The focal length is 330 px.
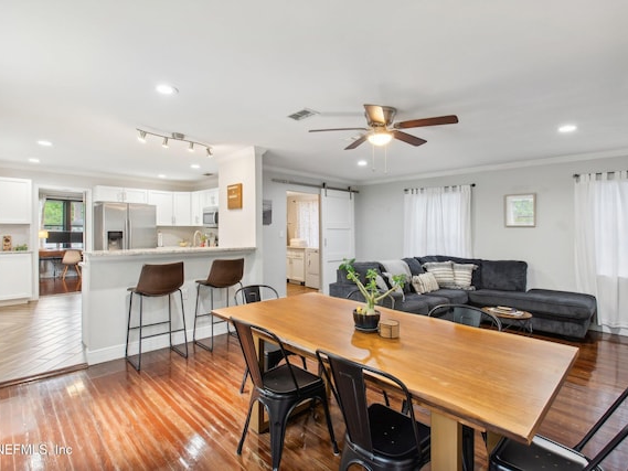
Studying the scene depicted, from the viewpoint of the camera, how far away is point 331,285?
5078mm

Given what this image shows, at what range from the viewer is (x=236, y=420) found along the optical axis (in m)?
2.35

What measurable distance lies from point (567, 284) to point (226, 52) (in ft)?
17.9

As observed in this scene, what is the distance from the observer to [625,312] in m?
4.48

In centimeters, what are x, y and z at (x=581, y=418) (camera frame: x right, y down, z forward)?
(195, 134, 248)

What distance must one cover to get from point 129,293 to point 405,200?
5.10m

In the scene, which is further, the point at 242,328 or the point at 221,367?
the point at 221,367

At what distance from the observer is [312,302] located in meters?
2.69

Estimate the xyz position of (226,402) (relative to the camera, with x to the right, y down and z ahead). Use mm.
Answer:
(-691, 1317, 2598)

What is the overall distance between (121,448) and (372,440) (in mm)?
1626

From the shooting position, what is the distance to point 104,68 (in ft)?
7.33

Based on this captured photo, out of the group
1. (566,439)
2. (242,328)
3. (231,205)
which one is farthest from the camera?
(231,205)

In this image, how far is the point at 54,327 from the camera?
14.1 ft

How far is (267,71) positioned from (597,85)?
8.25 ft

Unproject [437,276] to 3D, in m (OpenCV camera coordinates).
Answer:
(1.99, 0.66, 5.40)

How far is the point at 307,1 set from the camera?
163cm

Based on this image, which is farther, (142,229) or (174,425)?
(142,229)

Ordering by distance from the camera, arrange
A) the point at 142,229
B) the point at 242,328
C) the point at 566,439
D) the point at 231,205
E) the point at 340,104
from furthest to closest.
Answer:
the point at 142,229, the point at 231,205, the point at 340,104, the point at 566,439, the point at 242,328

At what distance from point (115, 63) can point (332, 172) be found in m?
4.53

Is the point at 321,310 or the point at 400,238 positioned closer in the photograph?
the point at 321,310

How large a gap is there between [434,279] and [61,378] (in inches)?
188

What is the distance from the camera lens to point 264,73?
2.34m

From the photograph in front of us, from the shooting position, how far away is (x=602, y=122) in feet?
11.4
